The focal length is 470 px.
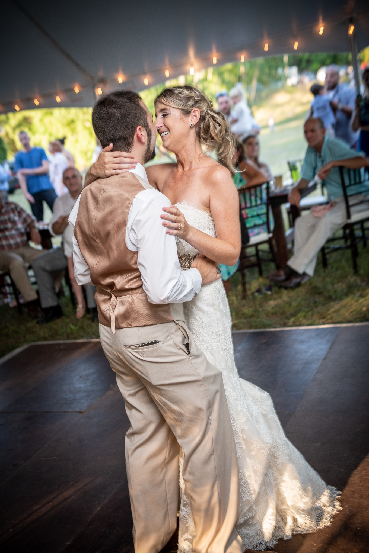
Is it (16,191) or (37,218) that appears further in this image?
(16,191)

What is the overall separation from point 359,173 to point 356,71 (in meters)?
2.22

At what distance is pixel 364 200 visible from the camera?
496cm

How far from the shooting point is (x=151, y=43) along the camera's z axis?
6.33 m

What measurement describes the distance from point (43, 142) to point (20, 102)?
19.3 feet

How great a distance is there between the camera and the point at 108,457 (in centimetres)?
257

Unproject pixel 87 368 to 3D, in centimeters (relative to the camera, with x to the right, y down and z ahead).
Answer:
(-82, 78, 393)

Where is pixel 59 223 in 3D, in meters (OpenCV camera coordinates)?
(-1.42, -0.60, 5.27)

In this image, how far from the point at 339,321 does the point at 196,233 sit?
2.62 m

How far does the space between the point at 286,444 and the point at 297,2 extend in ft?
18.4

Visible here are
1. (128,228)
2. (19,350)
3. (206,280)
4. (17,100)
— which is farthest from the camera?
(17,100)

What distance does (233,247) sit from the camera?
5.87ft

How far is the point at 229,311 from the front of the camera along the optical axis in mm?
1950

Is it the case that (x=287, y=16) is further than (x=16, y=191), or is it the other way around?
(x=16, y=191)

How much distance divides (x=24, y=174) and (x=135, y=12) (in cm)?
364

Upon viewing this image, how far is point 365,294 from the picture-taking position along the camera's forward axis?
4.24m

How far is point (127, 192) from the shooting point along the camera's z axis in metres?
1.40

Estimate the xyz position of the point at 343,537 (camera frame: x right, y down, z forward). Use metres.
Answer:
(0.59, 0.96, 1.71)

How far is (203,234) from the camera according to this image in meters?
1.65

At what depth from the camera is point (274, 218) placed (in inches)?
211

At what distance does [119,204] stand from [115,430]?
1.87m

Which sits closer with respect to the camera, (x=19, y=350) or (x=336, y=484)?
(x=336, y=484)

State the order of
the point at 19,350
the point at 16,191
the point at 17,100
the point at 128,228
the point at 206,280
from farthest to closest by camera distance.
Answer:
the point at 16,191
the point at 17,100
the point at 19,350
the point at 206,280
the point at 128,228
